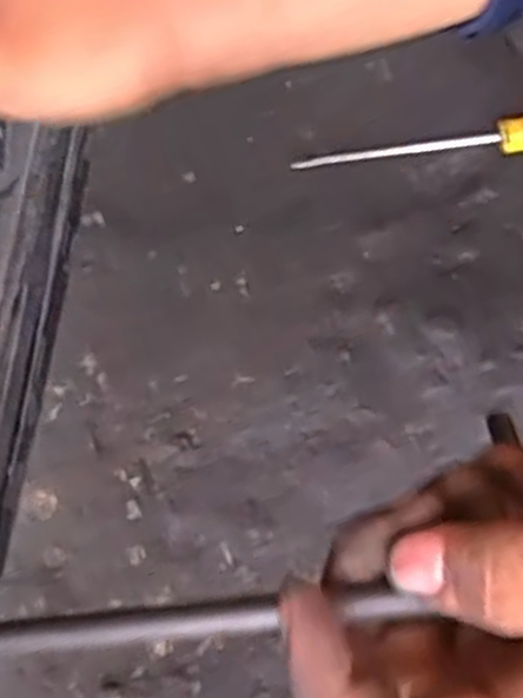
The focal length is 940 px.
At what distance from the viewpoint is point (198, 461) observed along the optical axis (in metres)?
0.576

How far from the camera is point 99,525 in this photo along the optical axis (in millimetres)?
572

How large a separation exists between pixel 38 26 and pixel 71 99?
0.065ft

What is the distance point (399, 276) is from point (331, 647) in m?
0.422

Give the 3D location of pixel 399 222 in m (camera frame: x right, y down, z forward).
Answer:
(0.093, -0.084, 0.614)

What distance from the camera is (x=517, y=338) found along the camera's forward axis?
0.577 meters

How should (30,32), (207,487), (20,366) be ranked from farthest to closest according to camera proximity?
(207,487) > (20,366) > (30,32)

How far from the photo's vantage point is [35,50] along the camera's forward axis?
211mm

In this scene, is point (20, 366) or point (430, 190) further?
point (430, 190)

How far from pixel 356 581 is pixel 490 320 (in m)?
0.379

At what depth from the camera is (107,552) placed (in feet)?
1.840

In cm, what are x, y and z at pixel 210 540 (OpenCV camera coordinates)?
(-2.8, 11.2, 56.0)

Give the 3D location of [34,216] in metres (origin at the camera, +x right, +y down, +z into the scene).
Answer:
(-0.074, -0.044, 0.323)

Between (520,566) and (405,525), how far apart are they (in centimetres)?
3.5

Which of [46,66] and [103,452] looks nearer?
[46,66]

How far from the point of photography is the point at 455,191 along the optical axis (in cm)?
62.0

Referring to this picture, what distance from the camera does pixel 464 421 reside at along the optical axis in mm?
565

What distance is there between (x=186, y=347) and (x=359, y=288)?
0.382 feet

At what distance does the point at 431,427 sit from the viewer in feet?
1.860

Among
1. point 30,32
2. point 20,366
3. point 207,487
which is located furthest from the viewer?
point 207,487

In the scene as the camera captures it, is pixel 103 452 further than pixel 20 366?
Yes

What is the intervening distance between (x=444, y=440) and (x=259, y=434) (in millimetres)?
113

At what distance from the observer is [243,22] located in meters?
0.245
